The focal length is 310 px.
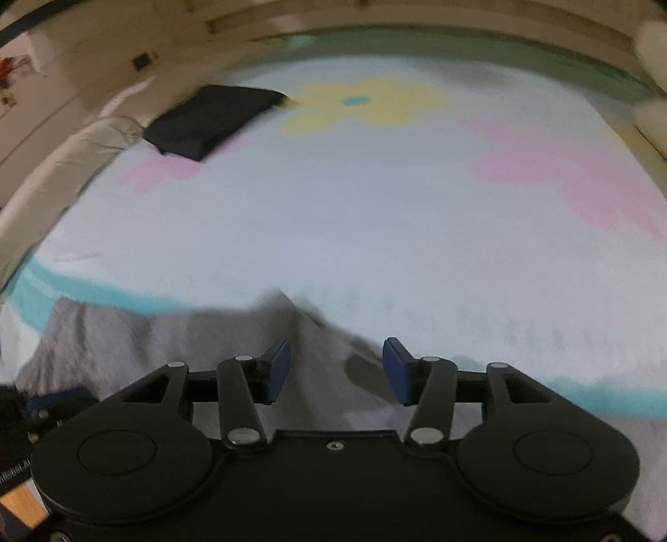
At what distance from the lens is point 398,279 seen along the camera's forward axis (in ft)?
0.79

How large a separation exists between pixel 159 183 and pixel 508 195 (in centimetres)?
47.8

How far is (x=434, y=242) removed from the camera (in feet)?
0.84

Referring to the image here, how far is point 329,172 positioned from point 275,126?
186 mm

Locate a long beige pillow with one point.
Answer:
[62, 166]

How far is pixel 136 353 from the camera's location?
0.669 ft

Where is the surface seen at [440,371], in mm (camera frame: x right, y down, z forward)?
(30, 29, 89)

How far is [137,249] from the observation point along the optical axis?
321 mm

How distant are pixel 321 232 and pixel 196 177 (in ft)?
0.78

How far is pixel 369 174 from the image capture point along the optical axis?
331 millimetres

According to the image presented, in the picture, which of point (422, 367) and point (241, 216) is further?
point (241, 216)

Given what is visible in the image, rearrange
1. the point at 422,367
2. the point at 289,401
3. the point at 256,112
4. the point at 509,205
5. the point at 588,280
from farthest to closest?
the point at 256,112, the point at 509,205, the point at 588,280, the point at 289,401, the point at 422,367

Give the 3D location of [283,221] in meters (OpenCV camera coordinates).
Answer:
(-0.057, -0.054, 0.304)

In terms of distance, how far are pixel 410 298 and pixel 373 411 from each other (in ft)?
0.32

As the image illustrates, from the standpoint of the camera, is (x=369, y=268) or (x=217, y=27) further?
(x=217, y=27)

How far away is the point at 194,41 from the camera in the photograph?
35.64 inches

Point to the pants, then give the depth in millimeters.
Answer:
(146,333), 214 millimeters

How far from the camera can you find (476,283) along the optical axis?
0.23 meters

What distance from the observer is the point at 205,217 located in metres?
0.33
